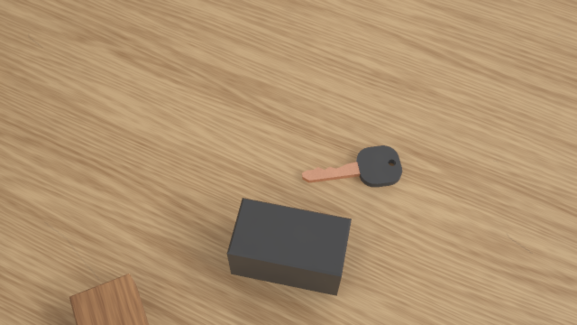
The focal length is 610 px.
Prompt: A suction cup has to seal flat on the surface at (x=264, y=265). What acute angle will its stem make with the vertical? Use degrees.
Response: 89 deg

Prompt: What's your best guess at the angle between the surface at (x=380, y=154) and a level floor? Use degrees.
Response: 0 deg

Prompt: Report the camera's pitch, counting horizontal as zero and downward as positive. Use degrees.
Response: 60 deg

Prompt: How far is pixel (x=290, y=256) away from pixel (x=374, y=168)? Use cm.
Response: 8cm

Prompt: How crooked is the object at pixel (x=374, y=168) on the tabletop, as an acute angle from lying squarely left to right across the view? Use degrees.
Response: 9 deg

